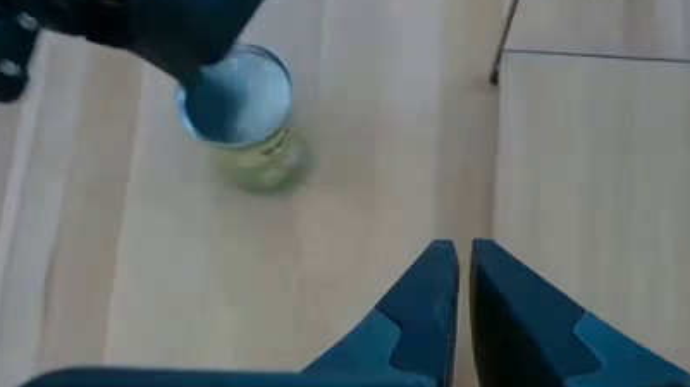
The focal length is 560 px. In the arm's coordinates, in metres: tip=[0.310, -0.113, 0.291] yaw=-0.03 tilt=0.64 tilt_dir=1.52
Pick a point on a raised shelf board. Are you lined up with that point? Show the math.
Raised shelf board: at (644, 196)
Going straight down, the gripper lands at: (416, 313)
Error right in the picture ≈ 0.146 m
Error up in the picture ≈ 0.071 m
Picture right, in the arm's axes = (cos(yaw), sin(yaw)) = (cos(-0.03), sin(-0.03)) = (1.000, -0.030)
Picture up, in the arm's axes = (-sin(yaw), cos(yaw)) = (0.030, 1.000)
Move = error right × picture right + error up × picture up = 0.146 × (1.000, -0.030) + 0.071 × (0.030, 1.000) = (0.148, 0.067) m
Goal = tip + move = (0.310, -0.113) + (0.148, 0.067) = (0.458, -0.046) m
Length of the move = √(0.148² + 0.067²) = 0.162 m
Lined up (within 0.02 m)? 0.162 ≥ 0.02, so no
